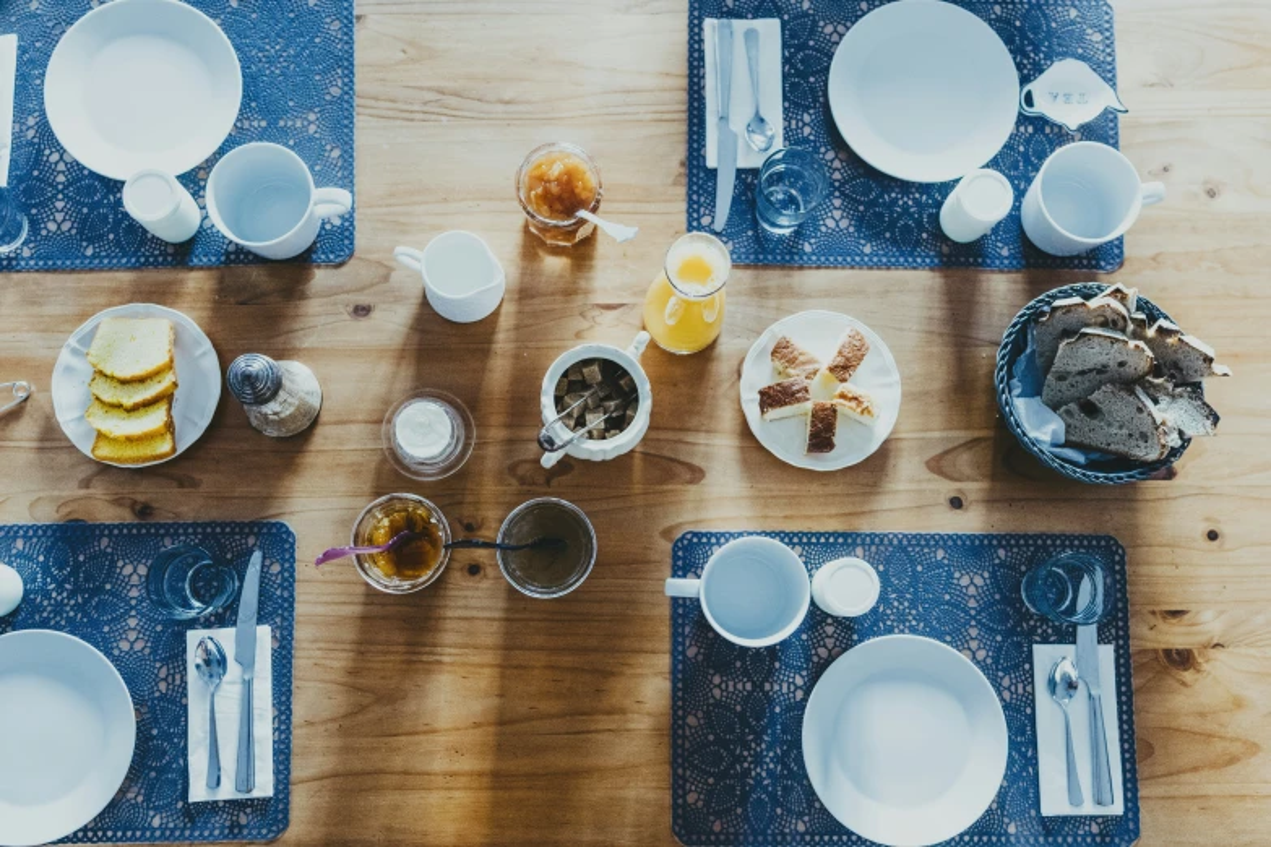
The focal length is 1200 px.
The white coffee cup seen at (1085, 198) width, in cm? Probably around 10.1 cm.
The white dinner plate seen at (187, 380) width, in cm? Probably around 16.0 cm.
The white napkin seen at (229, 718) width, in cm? Probably around 8.0 cm.
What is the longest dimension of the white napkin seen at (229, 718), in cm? Approximately 15.8 cm.
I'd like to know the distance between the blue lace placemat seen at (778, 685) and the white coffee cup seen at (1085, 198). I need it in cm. ~55.8 cm
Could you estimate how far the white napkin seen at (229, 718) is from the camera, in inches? About 43.6 in from the camera.
